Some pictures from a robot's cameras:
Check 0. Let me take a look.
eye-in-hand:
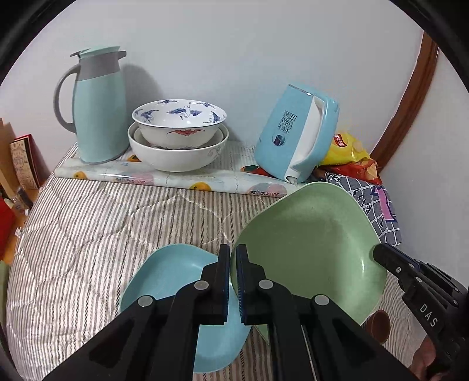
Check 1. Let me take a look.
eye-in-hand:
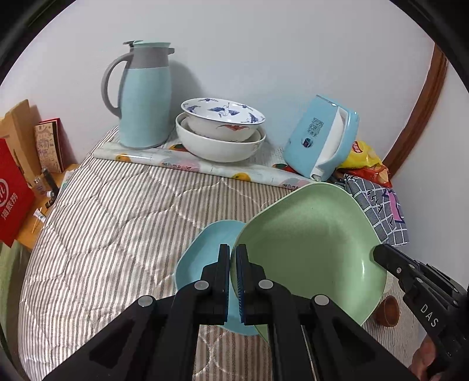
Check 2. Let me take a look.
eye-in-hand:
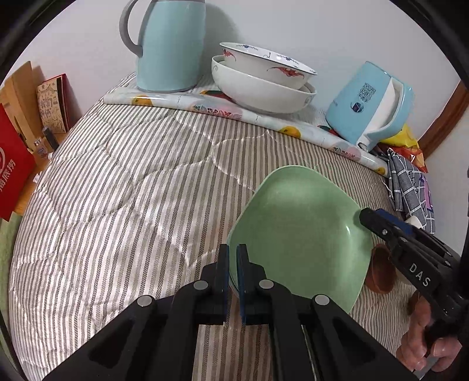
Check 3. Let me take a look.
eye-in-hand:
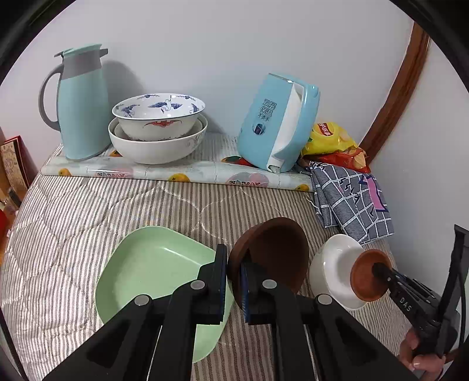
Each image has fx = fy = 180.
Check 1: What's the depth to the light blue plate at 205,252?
23.5 centimetres
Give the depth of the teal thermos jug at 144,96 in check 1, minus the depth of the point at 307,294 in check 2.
13.1 centimetres
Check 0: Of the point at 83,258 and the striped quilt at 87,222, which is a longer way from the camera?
The striped quilt at 87,222
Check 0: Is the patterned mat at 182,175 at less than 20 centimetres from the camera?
No
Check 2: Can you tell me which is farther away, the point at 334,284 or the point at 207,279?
The point at 334,284
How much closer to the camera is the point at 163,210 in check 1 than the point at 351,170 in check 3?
7.7 centimetres
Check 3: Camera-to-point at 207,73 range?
32.8 centimetres
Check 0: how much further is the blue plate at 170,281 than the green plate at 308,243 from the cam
4.6 centimetres
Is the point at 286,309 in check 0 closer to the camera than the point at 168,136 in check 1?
Yes
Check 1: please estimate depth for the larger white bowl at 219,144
29.5 centimetres
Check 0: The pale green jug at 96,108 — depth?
22.3 centimetres
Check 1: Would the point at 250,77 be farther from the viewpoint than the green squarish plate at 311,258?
Yes
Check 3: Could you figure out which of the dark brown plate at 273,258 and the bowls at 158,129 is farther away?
The bowls
